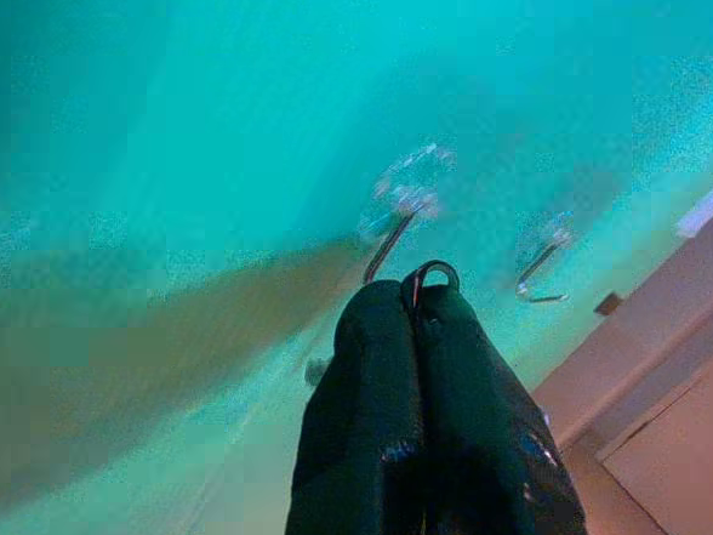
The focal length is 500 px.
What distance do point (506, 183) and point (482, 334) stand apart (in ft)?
0.186

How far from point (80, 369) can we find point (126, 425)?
0.085 ft

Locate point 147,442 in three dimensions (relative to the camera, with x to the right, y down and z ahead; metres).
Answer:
(-0.049, 0.041, 0.116)

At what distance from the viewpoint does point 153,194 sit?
70mm

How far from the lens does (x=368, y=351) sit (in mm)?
79

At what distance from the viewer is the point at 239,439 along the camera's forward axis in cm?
14.5

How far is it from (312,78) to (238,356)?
0.065 meters

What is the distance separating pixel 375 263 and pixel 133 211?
0.189 feet

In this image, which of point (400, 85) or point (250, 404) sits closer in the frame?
point (400, 85)

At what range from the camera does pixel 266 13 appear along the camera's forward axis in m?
0.062

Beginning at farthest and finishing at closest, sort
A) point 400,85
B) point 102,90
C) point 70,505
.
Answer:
1. point 70,505
2. point 400,85
3. point 102,90

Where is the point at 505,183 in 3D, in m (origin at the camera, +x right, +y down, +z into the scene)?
(0.038, -0.021, 0.126)

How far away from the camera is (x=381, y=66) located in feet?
0.253

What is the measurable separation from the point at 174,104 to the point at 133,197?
14 mm

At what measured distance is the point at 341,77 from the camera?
0.074 meters

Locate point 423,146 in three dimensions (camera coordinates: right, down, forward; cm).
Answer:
(1.3, -2.4, 9.7)

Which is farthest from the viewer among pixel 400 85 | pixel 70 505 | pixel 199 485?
pixel 199 485

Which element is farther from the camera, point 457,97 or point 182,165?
point 457,97

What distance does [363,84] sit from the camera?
78 mm

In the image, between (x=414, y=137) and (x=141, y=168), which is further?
(x=414, y=137)

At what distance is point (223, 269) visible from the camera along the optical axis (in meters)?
0.088

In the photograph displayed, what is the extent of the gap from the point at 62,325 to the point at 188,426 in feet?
0.181

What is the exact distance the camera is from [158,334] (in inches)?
3.55
